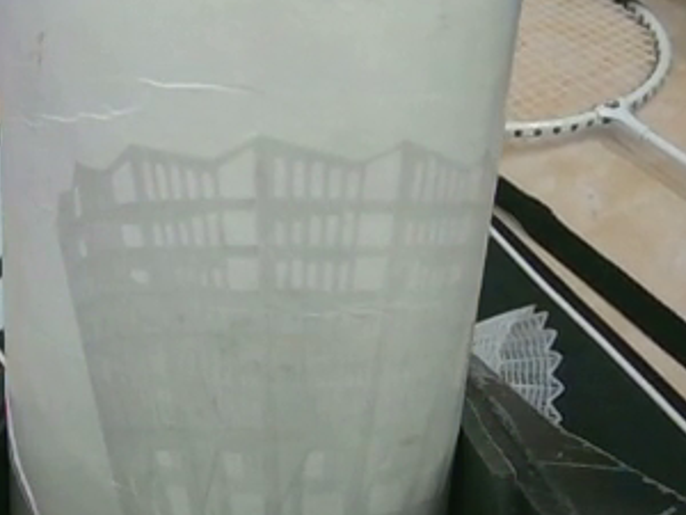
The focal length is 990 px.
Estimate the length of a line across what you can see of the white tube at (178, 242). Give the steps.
Actual size ≈ 4.6 cm
Edge pixels: (5, 242), (485, 242)
Size in the image = 485 − 5 = 480 px
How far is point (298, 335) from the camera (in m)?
0.087
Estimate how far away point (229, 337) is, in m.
0.086
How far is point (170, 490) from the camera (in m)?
0.090
